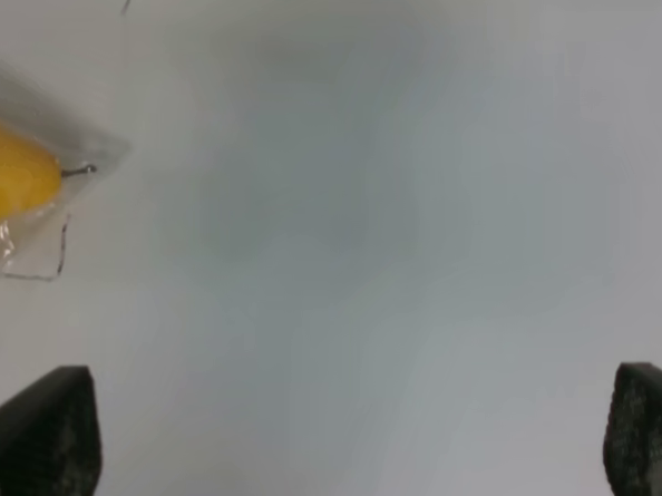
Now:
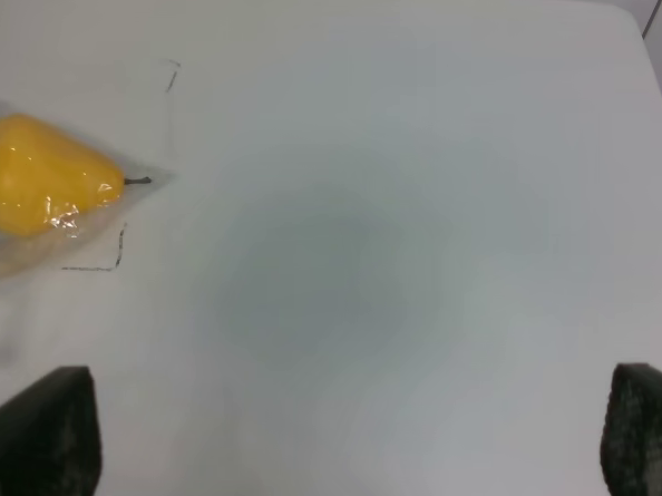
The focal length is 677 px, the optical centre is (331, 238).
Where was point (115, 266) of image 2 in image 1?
[57, 274]
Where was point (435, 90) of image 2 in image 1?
[461, 26]
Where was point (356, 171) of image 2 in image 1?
[349, 149]
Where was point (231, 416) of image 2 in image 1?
[181, 477]
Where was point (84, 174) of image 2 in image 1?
[9, 178]
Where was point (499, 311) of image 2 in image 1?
[492, 355]
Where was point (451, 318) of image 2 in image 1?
[437, 362]
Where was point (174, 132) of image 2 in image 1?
[130, 79]
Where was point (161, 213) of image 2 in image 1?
[111, 202]
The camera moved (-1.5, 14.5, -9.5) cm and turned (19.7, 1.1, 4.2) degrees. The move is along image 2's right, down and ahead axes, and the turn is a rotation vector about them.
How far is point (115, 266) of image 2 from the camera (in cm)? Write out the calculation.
Match in image 1: (57, 274)
Lens distortion: small
Without the rotation = (57, 274) rotated by (-19.7, -1.1, -4.2) degrees = (29, 547)
Parallax in y = 547 - 266 = 281 px
Pixels from centre = 547 - 238 = 309 px
Depth = (focal length * move down - pixels from centre * move ahead) / parallax = (677 * 14.5 - 309 * (-9.5)) / 281 = (9816.5 - (-2935.5)) / 281 = 12752 / 281 = 45.4 cm
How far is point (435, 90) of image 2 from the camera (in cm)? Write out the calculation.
Match in image 1: (461, 26)
Lens distortion: small
Without the rotation = (461, 26) rotated by (-19.7, -1.1, -4.2) degrees = (435, 257)
Parallax in y = 257 - 90 = 167 px
Pixels from centre = 257 - 238 = 19 px
Depth = (focal length * move down - pixels from centre * move ahead) / parallax = (677 * 14.5 - 19 * (-9.5)) / 167 = (9816.5 - (-180.5)) / 167 = 9997 / 167 = 59.9 cm
